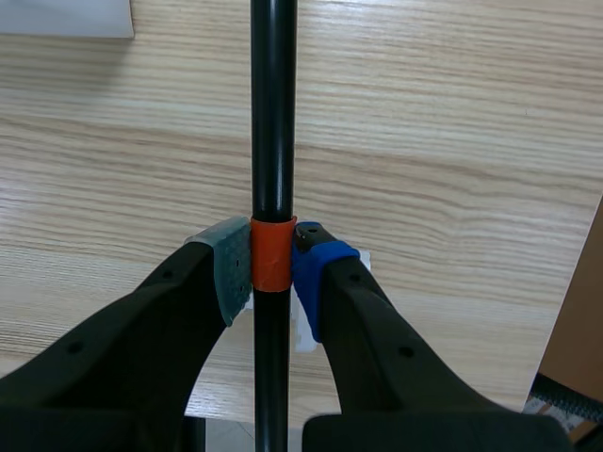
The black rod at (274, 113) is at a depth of 102 mm.
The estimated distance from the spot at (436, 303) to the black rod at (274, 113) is 167 mm.
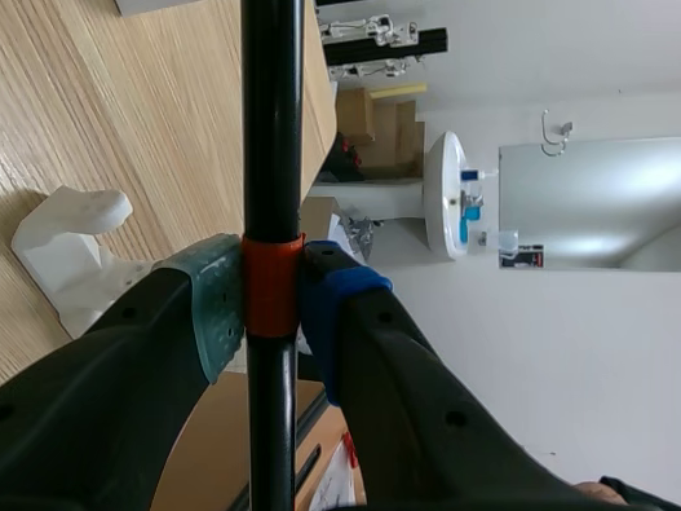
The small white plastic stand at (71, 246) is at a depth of 235 mm.
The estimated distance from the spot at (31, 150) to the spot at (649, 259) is 2316 mm.
